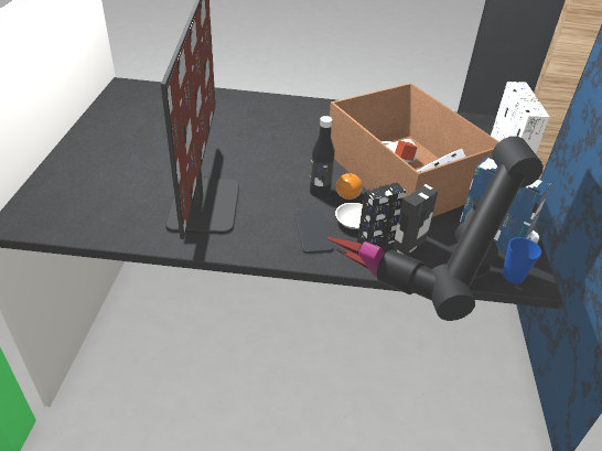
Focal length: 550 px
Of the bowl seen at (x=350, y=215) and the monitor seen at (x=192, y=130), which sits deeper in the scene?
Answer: The bowl.
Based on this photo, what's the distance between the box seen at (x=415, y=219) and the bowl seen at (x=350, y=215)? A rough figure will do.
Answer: Approx. 0.2 meters.
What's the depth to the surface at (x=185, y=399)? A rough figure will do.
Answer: Approx. 1.9 meters.
